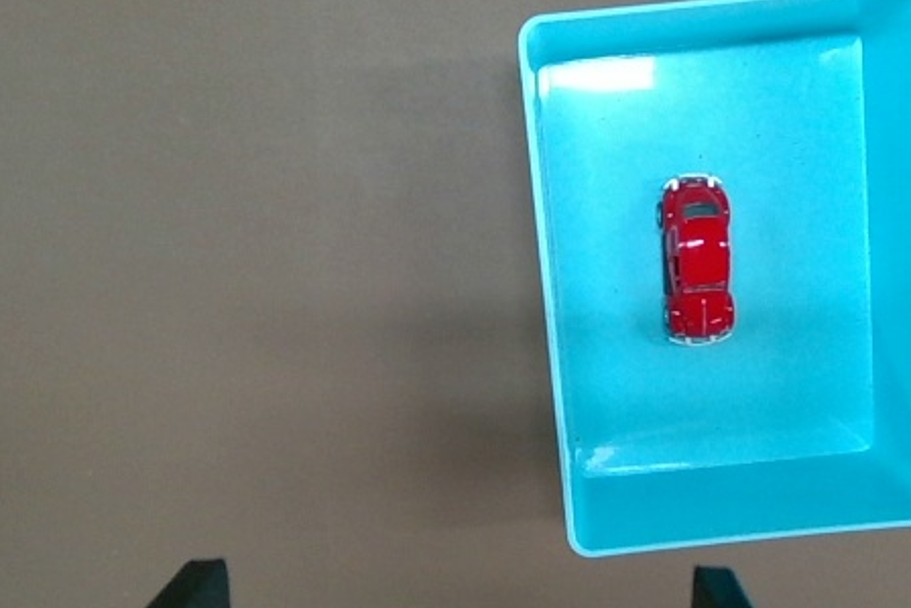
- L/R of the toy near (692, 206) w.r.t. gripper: Right.
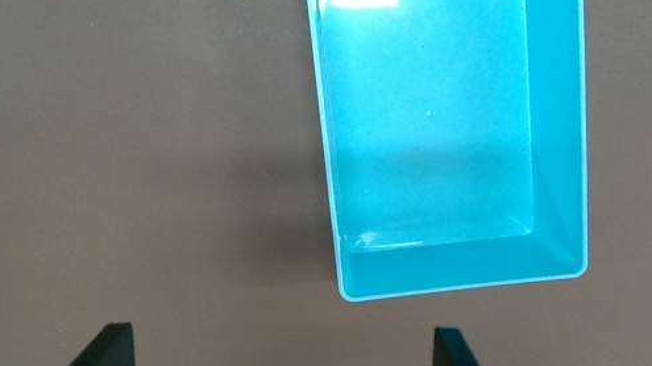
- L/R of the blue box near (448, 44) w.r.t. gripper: Right.
